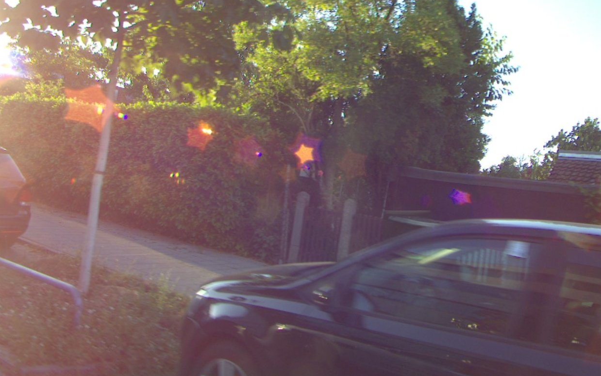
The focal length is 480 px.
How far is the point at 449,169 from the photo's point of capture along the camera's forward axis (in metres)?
11.5

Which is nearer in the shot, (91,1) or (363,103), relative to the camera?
(91,1)

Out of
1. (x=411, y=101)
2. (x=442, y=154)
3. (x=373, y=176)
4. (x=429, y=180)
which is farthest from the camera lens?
(x=442, y=154)

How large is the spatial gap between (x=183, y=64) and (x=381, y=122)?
537 cm

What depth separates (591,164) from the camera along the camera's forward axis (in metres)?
14.7

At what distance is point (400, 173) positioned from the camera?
34.2 feet

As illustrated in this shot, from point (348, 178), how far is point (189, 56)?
5.95 meters

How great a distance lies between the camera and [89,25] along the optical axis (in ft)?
13.3

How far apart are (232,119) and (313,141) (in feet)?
4.86

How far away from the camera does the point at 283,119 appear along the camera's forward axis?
32.5ft

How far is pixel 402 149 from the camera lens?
9828 millimetres

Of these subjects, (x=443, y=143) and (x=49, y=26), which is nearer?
(x=49, y=26)

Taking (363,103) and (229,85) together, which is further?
(363,103)

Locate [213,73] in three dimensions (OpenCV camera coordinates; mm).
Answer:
(-829, -1074, 4794)

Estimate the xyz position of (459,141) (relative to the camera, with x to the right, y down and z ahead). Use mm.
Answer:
(4039, -1137, 11757)

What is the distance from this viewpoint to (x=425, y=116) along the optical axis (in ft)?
31.5

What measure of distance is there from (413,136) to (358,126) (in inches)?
47.0

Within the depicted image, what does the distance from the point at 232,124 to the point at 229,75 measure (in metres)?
3.80

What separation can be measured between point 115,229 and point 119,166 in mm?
1265

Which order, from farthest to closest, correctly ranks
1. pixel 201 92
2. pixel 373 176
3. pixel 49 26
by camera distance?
pixel 373 176, pixel 201 92, pixel 49 26

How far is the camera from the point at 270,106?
34.8ft

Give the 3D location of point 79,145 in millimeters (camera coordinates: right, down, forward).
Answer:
(-4961, -940, 11601)

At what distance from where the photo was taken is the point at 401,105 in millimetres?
8719
